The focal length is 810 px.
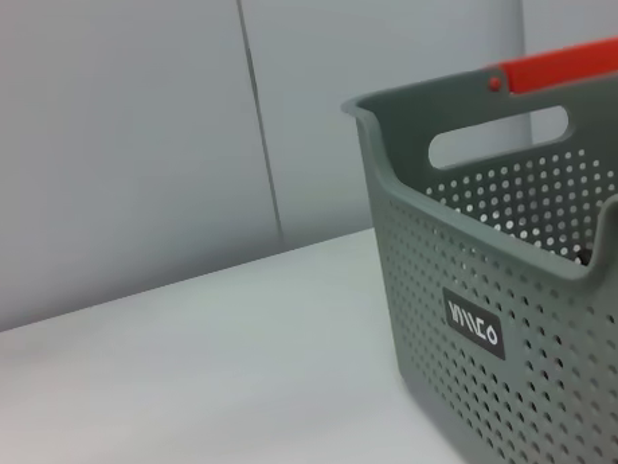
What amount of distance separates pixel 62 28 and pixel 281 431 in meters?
0.448

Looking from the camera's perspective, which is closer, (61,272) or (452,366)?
(452,366)

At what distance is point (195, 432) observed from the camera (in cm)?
55.4

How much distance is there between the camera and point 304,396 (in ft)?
1.885

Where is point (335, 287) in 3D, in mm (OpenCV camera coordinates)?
(24, 51, 750)

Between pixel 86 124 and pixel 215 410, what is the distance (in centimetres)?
35.4

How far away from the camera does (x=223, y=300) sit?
0.765m

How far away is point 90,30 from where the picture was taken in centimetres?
77.4

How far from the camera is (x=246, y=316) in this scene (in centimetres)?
72.0

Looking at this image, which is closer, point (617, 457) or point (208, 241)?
point (617, 457)

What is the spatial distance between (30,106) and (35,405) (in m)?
0.295

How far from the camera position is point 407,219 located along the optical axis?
448 millimetres

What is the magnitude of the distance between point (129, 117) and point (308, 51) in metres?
0.197

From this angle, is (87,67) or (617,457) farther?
(87,67)

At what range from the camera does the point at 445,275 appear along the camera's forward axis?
41.6 centimetres

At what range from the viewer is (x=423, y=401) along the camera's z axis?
51.6 cm

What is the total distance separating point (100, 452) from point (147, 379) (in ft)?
0.305

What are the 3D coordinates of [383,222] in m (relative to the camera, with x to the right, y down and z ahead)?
(0.045, -0.006, 0.492)

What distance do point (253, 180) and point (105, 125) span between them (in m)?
0.165

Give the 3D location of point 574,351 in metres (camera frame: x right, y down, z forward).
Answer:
(0.104, 0.047, 0.321)

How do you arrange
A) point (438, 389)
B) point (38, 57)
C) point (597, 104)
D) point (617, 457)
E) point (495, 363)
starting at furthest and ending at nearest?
1. point (38, 57)
2. point (597, 104)
3. point (438, 389)
4. point (495, 363)
5. point (617, 457)

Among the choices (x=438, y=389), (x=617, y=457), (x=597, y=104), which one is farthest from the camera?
(x=597, y=104)

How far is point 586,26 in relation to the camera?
77.6 centimetres
